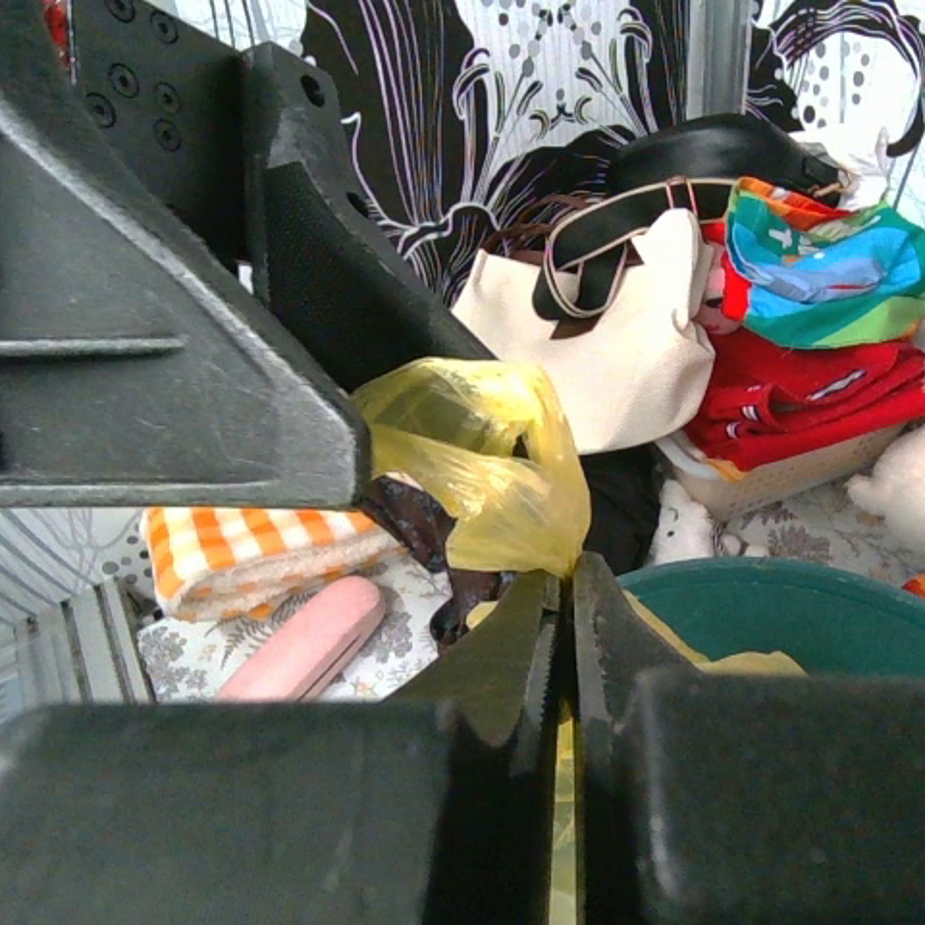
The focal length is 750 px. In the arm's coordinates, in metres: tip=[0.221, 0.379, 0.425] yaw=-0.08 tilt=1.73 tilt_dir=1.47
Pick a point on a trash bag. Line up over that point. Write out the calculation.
Trash bag: pixel (475, 428)
Where the gripper would land: (561, 565)
Error right in the picture ≈ -0.012 m
Error up in the picture ≈ 0.007 m
Picture right, in the arm's axes = (cos(yaw), sin(yaw)) = (cos(-0.08), sin(-0.08)) = (0.997, -0.080)
Picture up, in the arm's axes = (-sin(yaw), cos(yaw)) = (0.080, 0.997)
Move = error right × picture right + error up × picture up = -0.012 × (0.997, -0.080) + 0.007 × (0.080, 0.997) = (-0.011, 0.008) m
New position = tip + move = (0.221, 0.379) + (-0.011, 0.008) = (0.210, 0.387) m
Distance to move = √((-0.011)² + 0.008²) = 0.014 m
Lined up to begin with (within 0.02 m)? 0.014 < 0.02, so yes
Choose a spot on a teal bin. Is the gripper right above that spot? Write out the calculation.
Teal bin: pixel (839, 621)
Where the gripper would land: (561, 565)
Error right in the picture ≈ 0.100 m
Error up in the picture ≈ 0.091 m, ignoring height (the point only appears below the landing spot because of the viewpoint)
Picture right, in the arm's axes = (cos(yaw), sin(yaw)) = (cos(-0.08), sin(-0.08)) = (0.997, -0.080)
Picture up, in the arm's axes = (-sin(yaw), cos(yaw)) = (0.080, 0.997)
Move = error right × picture right + error up × picture up = 0.100 × (0.997, -0.080) + 0.091 × (0.080, 0.997) = (0.107, 0.083) m
New position = tip + move = (0.221, 0.379) + (0.107, 0.083) = (0.328, 0.462) m
Distance to move = √(0.107² + 0.083²) = 0.135 m
Lined up (within 0.02 m)? 0.135 ≥ 0.02, so no
